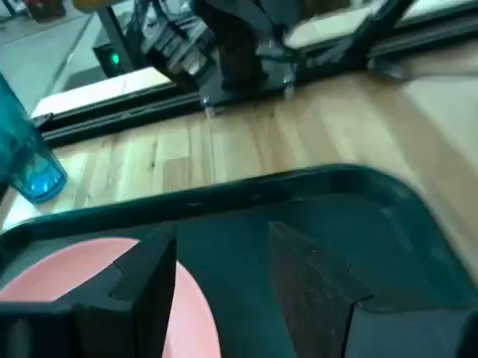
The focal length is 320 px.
Work out how the tool tip must move in its own frame to touch the salmon-pink plate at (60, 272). Answer in cm.
About 14.6 centimetres left, 13.9 centimetres down and 17.1 centimetres forward.
How close are the fingertips to the tray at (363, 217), distance-wise? Answer in cm.
roughly 23.1 centimetres
